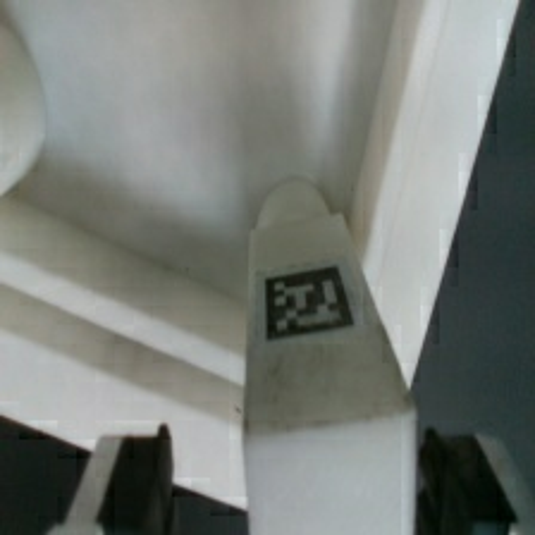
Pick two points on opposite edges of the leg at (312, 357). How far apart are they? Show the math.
True size ≈ 2.9 cm
Opposite edges: (247, 357), (395, 357)
Size in the image = 395 − 247 = 148 px
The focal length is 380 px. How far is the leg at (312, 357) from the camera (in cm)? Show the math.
Distance = focal length × true size / size in the image = 380 × 2.9 / 148 = 7.4 cm
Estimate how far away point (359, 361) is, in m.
0.072
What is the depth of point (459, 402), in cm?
17.2
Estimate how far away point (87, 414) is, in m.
0.137
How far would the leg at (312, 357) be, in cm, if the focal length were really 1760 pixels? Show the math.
Distance = focal length × true size / size in the image = 1760 × 2.9 / 148 = 34.5 cm
